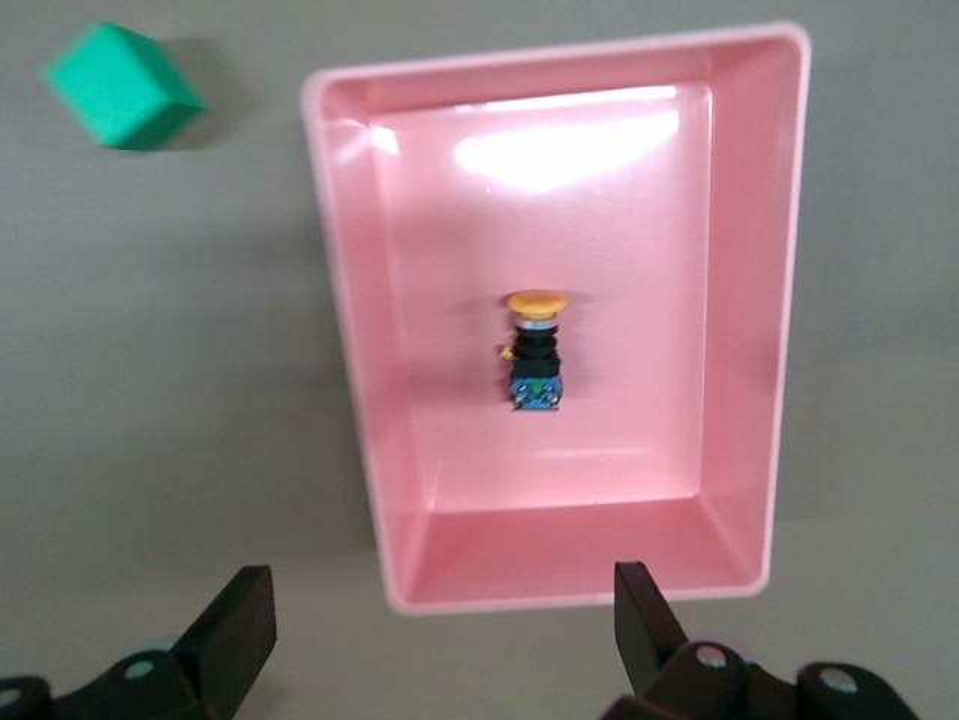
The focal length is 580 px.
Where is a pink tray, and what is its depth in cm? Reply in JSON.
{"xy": [621, 176], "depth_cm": 37.8}
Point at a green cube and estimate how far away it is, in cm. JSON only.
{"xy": [117, 81], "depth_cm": 32.7}
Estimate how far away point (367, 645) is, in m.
0.510
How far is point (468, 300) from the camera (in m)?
0.411
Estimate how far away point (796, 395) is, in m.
0.424
